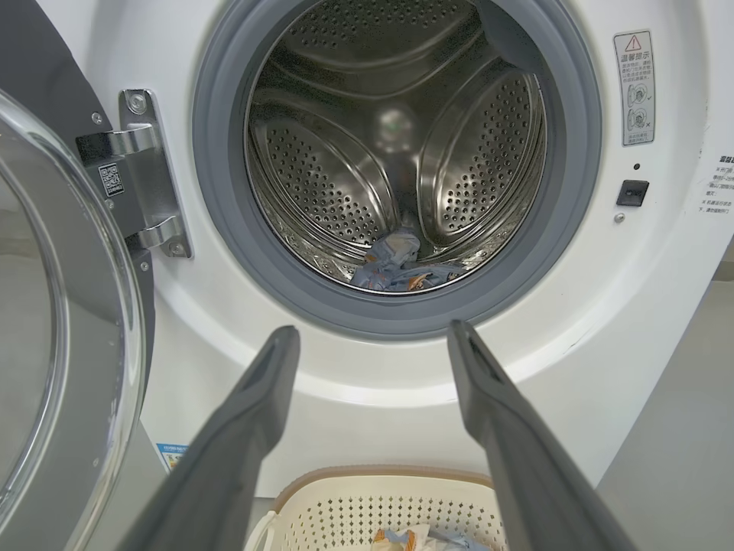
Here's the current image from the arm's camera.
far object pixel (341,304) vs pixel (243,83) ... Pixel (341,304)
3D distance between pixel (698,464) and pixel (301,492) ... 0.63 meters
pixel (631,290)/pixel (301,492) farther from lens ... Pixel (301,492)
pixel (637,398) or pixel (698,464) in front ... Pixel (637,398)
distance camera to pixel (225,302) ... 0.37 meters
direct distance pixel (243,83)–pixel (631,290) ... 0.37 meters
